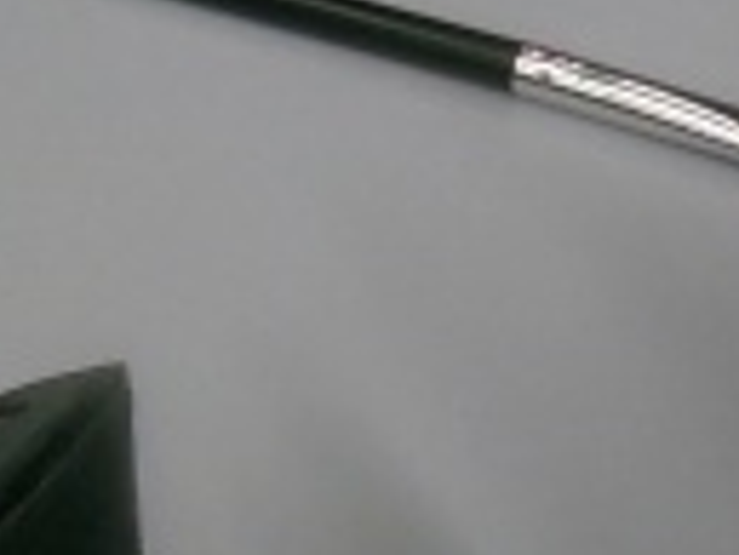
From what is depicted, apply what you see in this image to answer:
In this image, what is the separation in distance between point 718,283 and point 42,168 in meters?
0.103

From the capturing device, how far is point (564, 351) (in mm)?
164

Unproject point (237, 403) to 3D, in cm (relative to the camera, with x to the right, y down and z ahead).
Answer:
(-1.7, 1.7, 16.8)

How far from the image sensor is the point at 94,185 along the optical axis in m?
0.193

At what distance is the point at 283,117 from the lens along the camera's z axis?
19.3 centimetres

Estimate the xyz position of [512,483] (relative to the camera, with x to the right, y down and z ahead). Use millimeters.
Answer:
(18, 26, 155)

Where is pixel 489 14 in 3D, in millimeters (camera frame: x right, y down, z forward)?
(19, -41, 197)

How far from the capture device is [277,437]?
164 mm

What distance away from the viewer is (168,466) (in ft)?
0.542

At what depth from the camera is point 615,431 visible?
15.6 centimetres

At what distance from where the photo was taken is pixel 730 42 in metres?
0.187

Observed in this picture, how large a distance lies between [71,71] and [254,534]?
0.087 metres

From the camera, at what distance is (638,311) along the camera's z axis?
0.541 feet

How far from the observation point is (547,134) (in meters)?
0.183
